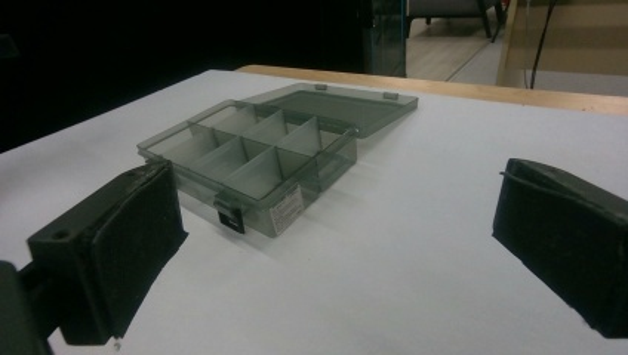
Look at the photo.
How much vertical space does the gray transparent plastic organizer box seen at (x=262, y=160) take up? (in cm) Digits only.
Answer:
4.2
